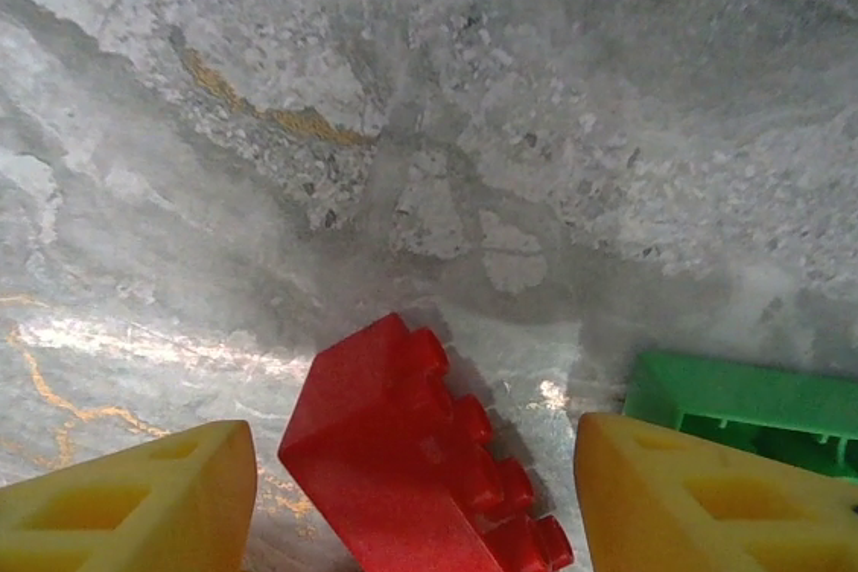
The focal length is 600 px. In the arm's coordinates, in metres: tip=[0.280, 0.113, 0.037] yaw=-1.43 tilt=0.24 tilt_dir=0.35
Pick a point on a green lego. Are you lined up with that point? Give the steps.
Green lego: at (828, 426)
Going straight down, the gripper lands at: (416, 446)
Offset right in the picture ≈ 0.068 m
Offset up in the picture ≈ 0.000 m
Picture right, in the arm's axes = (cos(yaw), sin(yaw)) = (cos(-1.43), sin(-1.43)) = (0.140, -0.990)
Picture up, in the arm's axes = (-sin(yaw), cos(yaw)) = (0.990, 0.140)
Move = offset right · picture right + offset up · picture up = 0.068 · (0.140, -0.990) + 0.000 · (0.990, 0.140) = (0.010, -0.067) m
Target = tip + move = (0.280, 0.113) + (0.010, -0.067) = (0.290, 0.046) m
Distance to move = √(0.010² + (-0.067)²) = 0.068 m
Lined up (within 0.02 m)? 0.068 ≥ 0.02, so no
